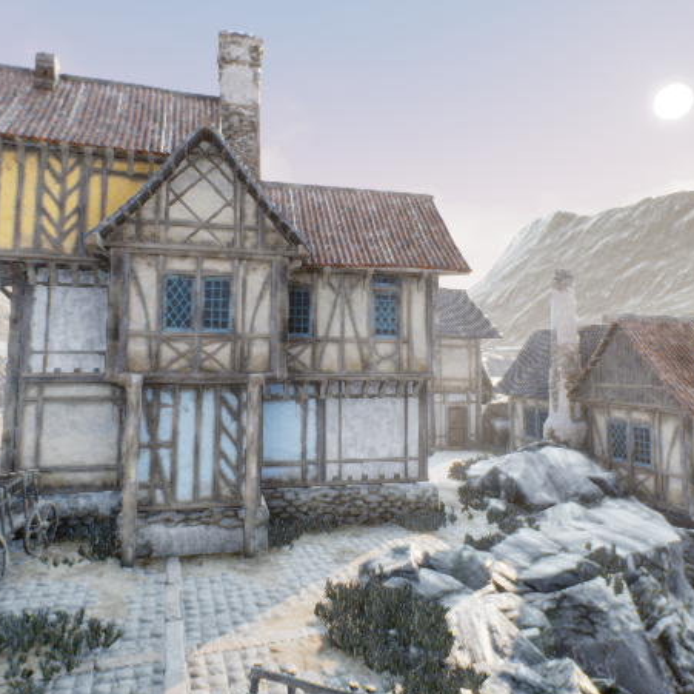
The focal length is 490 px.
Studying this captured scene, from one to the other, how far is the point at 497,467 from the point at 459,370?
409 inches

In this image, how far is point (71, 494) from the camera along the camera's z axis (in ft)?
41.0

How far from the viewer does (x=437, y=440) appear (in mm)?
26078

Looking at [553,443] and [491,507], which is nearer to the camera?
[491,507]

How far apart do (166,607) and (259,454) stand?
379 cm

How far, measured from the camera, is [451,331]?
26237mm

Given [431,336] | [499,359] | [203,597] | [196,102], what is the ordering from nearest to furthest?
[203,597], [431,336], [196,102], [499,359]

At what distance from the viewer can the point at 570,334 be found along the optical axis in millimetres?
19410

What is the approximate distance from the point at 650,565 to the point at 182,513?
10.6 metres

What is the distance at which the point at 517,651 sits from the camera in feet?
25.4

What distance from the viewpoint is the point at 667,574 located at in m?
12.2

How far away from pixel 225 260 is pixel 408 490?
812 cm

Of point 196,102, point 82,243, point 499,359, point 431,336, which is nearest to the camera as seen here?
point 82,243

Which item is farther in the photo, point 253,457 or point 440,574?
point 253,457

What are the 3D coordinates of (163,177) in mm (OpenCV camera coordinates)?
(-4278, -3956, 11016)

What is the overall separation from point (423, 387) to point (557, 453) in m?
5.86

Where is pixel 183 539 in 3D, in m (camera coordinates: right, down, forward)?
(-3.76, 4.37, 11.35)

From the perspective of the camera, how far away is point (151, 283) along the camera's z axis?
11.1m

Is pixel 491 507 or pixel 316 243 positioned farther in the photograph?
pixel 491 507

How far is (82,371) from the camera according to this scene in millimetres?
12742

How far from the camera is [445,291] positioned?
97.4 ft

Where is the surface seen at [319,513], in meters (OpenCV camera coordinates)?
(-0.79, 4.45, 13.60)

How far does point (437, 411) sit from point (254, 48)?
61.0 ft
